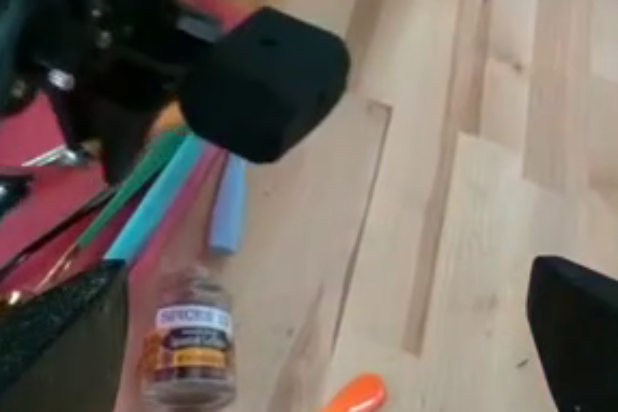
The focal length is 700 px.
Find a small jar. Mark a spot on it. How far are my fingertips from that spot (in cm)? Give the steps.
Where the fingertips would meet: at (333, 286), depth ≈ 11.0 cm
Small jar: at (188, 344), depth ≈ 29.4 cm
Forward = object depth − fingertip depth = 29.4 − 11.0 = 18.4 cm
Right of the fingertips ≈ -4.4 cm
Down from the fingertips ≈ 5.7 cm
Total distance = √(forward² + right² + down²) = √(18.4² + (-4.4)² + 5.7²) = 19.8 cm
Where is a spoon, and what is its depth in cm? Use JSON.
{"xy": [360, 397], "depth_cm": 33.3}
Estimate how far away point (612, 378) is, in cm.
8.4
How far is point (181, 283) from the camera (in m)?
0.316
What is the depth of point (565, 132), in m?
0.459
